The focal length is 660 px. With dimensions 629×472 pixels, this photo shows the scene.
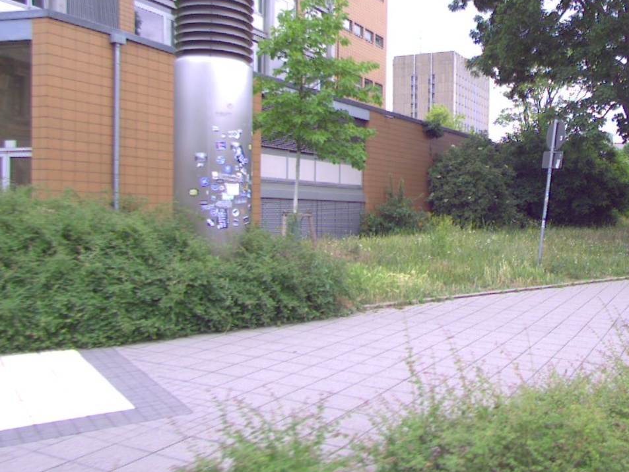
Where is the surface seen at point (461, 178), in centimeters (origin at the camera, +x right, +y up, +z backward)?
(614, 230, -2675)

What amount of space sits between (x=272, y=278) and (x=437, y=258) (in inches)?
199

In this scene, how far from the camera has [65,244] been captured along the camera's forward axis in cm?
733

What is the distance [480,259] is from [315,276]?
5.88 meters

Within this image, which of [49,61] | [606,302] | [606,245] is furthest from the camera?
[606,245]

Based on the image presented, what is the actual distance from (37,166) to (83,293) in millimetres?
8237

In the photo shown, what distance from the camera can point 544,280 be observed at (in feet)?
36.5

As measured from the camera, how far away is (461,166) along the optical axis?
2709 centimetres

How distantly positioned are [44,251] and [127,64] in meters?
9.30

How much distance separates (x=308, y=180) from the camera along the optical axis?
21356 mm

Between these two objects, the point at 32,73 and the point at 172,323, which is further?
the point at 32,73

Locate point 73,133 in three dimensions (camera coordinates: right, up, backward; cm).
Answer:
(-489, 207, -1461)

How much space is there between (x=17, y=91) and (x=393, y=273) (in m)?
11.2

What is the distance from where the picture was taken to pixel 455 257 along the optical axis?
501 inches

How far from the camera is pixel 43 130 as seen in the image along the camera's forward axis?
1410cm

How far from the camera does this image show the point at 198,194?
26.5ft

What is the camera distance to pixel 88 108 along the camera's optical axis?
1488cm

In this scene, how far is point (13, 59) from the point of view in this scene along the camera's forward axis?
1637cm

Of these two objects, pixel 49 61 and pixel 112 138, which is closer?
pixel 49 61

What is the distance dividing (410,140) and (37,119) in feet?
50.8

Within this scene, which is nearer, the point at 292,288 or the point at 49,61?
the point at 292,288

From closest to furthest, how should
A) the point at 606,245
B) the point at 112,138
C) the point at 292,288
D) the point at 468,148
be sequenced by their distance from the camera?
1. the point at 292,288
2. the point at 112,138
3. the point at 606,245
4. the point at 468,148

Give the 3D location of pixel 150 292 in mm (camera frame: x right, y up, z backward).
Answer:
(-1634, -556, -7097)
